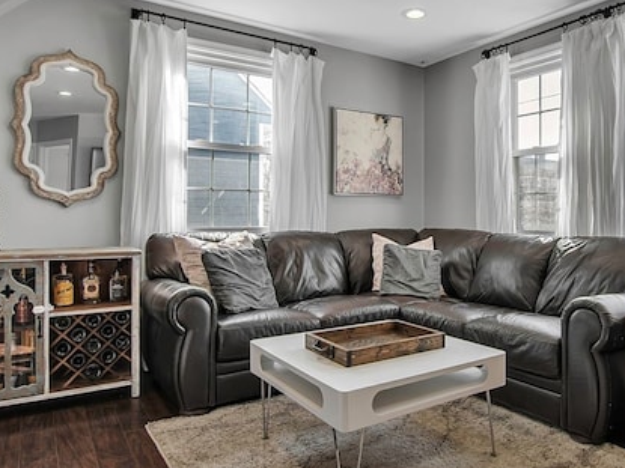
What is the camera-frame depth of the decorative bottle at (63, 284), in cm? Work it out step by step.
Edge pixels: (62, 262), (63, 307)
True size across the line of sight ≈ 25.6 cm
Size in pixels = √((63 − 62)² + (307 − 262)²) = 45 px
Focal length ≈ 510 px
Distance = focal length × true size ÷ size in pixels = 510 × 25.6 ÷ 45 = 290.1 cm
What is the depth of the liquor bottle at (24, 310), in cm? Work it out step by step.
Edge pixels: (23, 295), (23, 325)
True size across the line of sight ≈ 16.3 cm
Size in pixels = 325 − 295 = 30 px
Distance = focal length × true size ÷ size in pixels = 510 × 16.3 ÷ 30 = 277.1 cm
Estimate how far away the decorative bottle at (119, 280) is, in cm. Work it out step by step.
Edge pixels: (118, 262), (118, 302)
True size across the line of sight ≈ 24.0 cm
Size in pixels = 302 − 262 = 40 px
Distance = focal length × true size ÷ size in pixels = 510 × 24.0 ÷ 40 = 306.0 cm
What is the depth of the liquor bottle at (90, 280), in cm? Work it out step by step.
Edge pixels: (90, 261), (90, 303)
True size across the line of sight ≈ 25.3 cm
Size in pixels = 303 − 261 = 42 px
Distance = focal length × true size ÷ size in pixels = 510 × 25.3 ÷ 42 = 307.2 cm
